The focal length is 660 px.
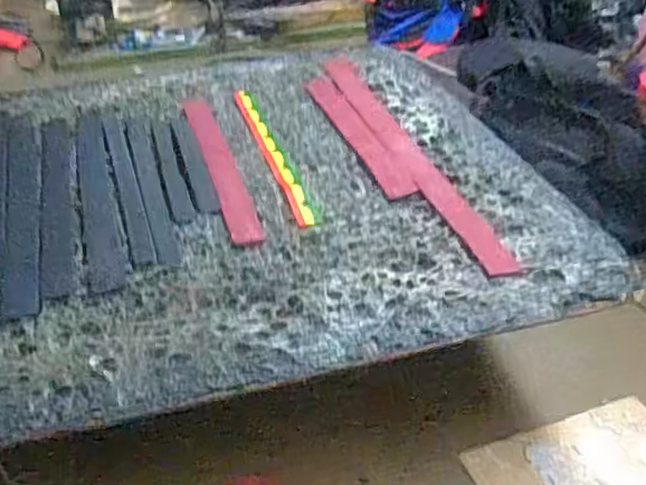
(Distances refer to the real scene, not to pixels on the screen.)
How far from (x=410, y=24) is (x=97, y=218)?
78.8 centimetres

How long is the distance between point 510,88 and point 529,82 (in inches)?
0.93

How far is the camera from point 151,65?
1.135 m

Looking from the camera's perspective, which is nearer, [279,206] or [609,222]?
[279,206]

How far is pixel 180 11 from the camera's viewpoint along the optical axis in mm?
1327

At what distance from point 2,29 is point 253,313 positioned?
1.000m

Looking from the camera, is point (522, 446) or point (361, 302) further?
point (522, 446)

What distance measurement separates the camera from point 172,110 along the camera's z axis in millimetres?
697

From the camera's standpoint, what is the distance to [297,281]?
47.1 cm

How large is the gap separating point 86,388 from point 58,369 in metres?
0.025

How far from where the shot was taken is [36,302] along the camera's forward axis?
0.460 metres

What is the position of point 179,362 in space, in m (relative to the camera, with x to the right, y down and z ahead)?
(-0.092, 0.077, 0.416)

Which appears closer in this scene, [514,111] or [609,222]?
[609,222]

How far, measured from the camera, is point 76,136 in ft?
2.146

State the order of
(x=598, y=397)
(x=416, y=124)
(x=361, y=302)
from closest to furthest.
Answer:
(x=361, y=302) → (x=598, y=397) → (x=416, y=124)

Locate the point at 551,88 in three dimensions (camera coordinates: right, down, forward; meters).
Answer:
(0.247, -0.166, 0.767)

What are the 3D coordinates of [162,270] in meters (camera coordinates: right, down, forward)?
(-0.120, 0.021, 0.486)

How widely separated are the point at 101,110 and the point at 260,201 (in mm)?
259

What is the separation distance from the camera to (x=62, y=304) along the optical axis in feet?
1.499

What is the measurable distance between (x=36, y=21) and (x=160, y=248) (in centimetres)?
92.4

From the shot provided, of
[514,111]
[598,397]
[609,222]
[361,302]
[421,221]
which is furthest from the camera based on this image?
[514,111]

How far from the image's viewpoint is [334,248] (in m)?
0.501

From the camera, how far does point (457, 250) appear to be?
1.613 feet
